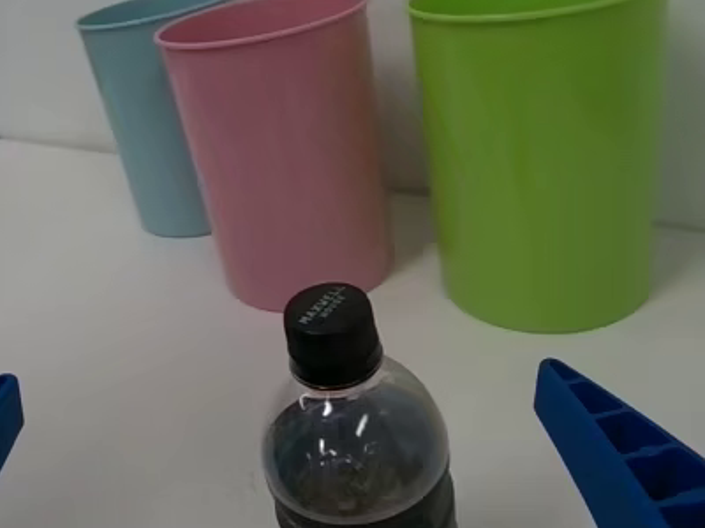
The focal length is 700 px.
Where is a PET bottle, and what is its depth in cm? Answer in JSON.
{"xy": [367, 502], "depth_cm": 22.6}
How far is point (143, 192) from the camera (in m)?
0.699
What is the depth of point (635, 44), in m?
0.386
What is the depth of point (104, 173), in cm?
91.1
